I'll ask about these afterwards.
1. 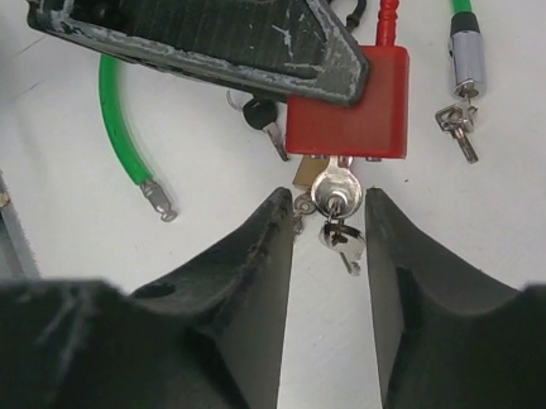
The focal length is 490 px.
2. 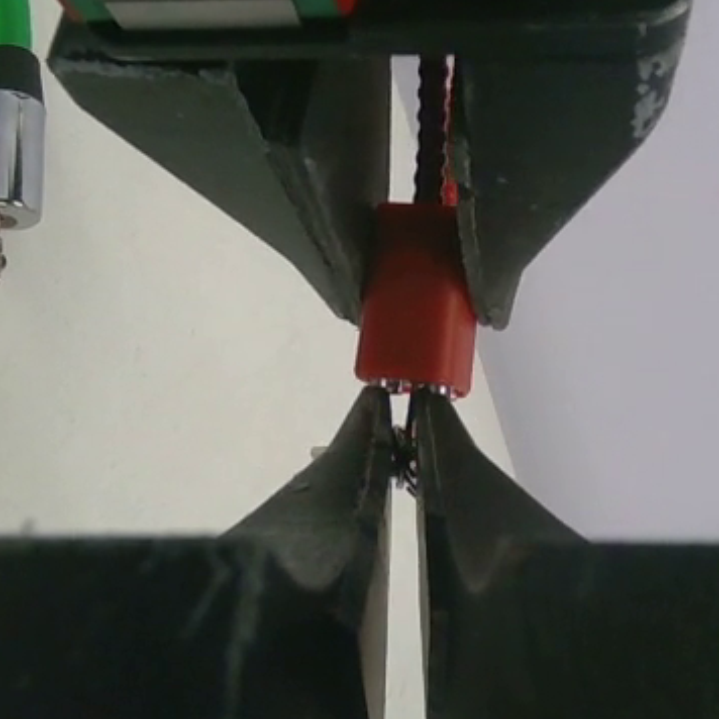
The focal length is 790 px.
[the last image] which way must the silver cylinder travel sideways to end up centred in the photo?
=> Right.
